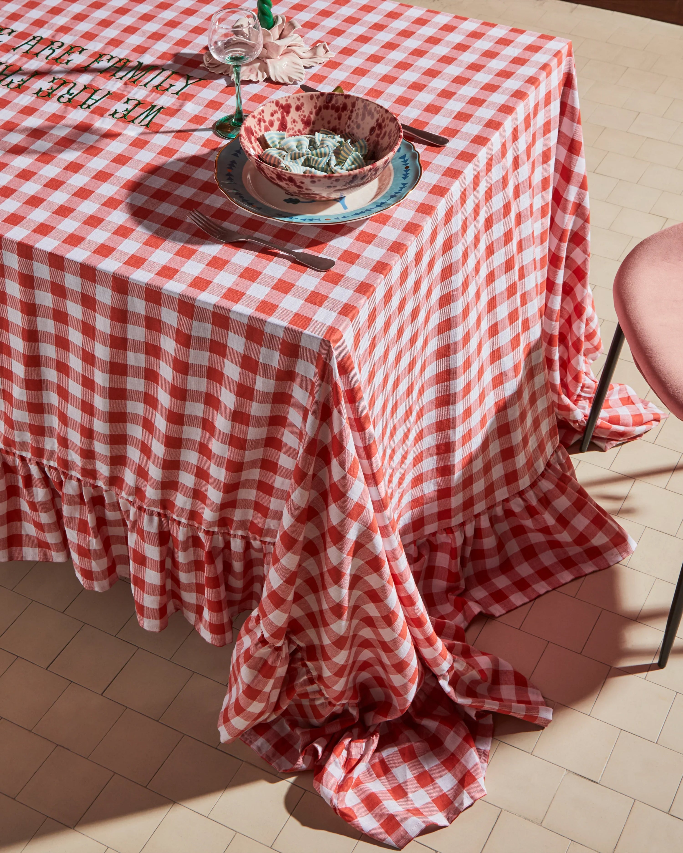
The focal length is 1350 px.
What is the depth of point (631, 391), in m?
2.51
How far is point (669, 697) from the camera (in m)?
2.06
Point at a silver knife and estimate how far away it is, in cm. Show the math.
Pixel: (406, 127)
Edges: (299, 84), (446, 144)
Size in the image = √((446 - 299)² + (144 - 84)²) = 159 px
Actual size ≈ 21.6 cm
Depth = focal length · actual size / size in the image = 1350 · 21.6 / 159 = 183.4 cm
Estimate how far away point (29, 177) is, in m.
1.77
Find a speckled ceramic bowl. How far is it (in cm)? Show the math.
Pixel: (327, 119)
Edges: (240, 138), (402, 138)
Size in the image = 402 - 240 = 162 px
Actual size ≈ 21.3 cm
Depth = focal length · actual size / size in the image = 1350 · 21.3 / 162 = 177.5 cm
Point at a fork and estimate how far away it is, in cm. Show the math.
Pixel: (269, 244)
Edges: (187, 217), (332, 266)
Size in the image = √((332 - 187)² + (266 - 217)²) = 153 px
Actual size ≈ 19.2 cm
Depth = focal length · actual size / size in the image = 1350 · 19.2 / 153 = 169.4 cm
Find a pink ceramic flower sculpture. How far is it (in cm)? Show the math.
Pixel: (277, 55)
Edges: (207, 69), (327, 47)
Size in the image = √((327 - 207)² + (69 - 47)²) = 122 px
Actual size ≈ 17.8 cm
Depth = focal length · actual size / size in the image = 1350 · 17.8 / 122 = 197.0 cm
